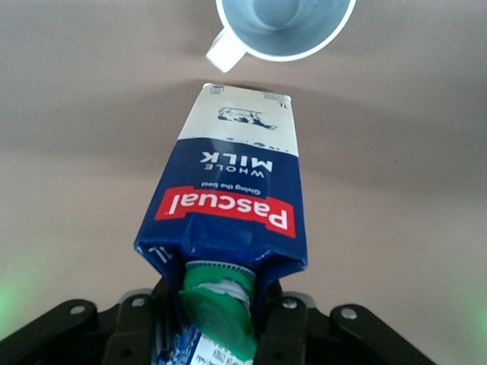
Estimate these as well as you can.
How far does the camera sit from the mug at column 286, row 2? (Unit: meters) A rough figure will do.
Approximately 0.28m.
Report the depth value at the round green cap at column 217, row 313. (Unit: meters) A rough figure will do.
Approximately 0.11m.
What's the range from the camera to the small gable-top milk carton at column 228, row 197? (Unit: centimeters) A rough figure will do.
Approximately 14cm.
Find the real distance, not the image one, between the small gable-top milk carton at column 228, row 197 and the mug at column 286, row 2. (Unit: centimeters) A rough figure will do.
Approximately 21cm.
